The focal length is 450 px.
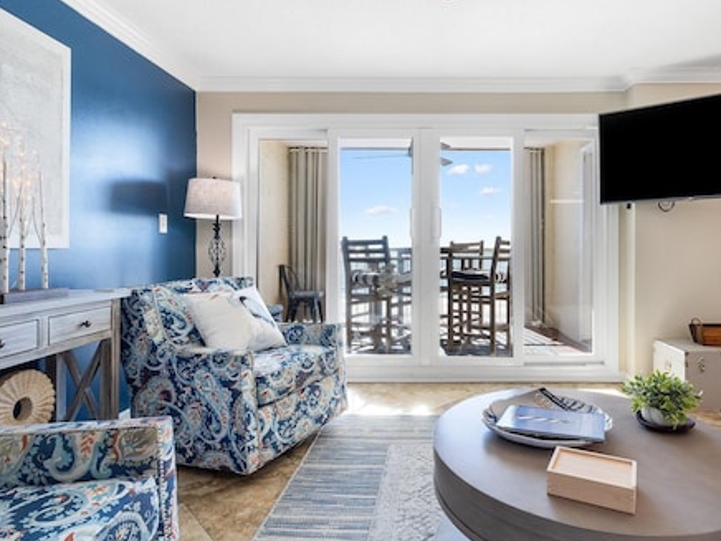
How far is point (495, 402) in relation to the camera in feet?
5.47

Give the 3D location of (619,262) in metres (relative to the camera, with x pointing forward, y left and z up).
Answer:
(3.16, -1.99, 0.06)

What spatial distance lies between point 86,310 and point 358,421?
151cm

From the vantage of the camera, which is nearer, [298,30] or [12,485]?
[12,485]

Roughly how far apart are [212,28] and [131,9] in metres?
0.40

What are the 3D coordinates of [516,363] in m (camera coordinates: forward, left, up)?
(3.40, -1.24, -0.72)

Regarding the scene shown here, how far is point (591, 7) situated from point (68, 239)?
289 cm

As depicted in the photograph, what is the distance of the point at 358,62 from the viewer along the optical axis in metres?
3.01

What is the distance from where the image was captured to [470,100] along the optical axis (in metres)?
3.24

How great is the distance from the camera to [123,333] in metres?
2.29

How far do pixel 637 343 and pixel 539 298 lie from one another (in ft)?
2.55

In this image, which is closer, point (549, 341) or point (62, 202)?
point (62, 202)

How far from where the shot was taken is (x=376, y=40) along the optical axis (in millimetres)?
2666

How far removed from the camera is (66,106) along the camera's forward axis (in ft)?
7.72

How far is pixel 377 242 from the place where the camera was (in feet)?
11.5

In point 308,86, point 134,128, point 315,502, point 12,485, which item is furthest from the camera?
point 308,86

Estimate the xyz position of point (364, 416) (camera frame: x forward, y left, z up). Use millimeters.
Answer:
(2819, -52, -883)

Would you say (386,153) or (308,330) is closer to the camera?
(308,330)

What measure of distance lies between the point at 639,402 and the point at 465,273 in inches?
84.6

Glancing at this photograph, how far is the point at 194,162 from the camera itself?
3.55 meters

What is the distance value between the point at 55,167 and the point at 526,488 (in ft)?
7.91

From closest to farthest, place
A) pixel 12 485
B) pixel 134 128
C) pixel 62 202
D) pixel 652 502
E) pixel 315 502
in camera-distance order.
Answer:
1. pixel 652 502
2. pixel 12 485
3. pixel 315 502
4. pixel 62 202
5. pixel 134 128

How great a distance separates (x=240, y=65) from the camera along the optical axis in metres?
3.24
